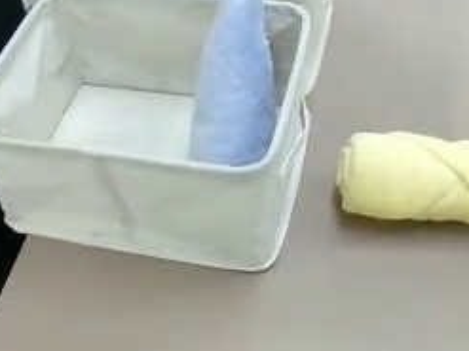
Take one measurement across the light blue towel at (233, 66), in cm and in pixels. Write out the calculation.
Actual size ~ 6.2 cm
Opposite edges: (201, 62), (271, 71)
Size in pixels = sqrt((271 - 201)**2 + (71 - 62)**2) = 71 px
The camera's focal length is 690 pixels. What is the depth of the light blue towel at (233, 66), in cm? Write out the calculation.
Distance from the camera = focal length * actual size / size in pixels = 690 * 6.2 / 71 = 60.3 cm
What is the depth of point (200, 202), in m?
0.56
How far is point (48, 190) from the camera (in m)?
0.60
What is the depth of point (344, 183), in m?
0.62
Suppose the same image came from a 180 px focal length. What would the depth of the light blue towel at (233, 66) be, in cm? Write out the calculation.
Distance from the camera = focal length * actual size / size in pixels = 180 * 6.2 / 71 = 15.7 cm
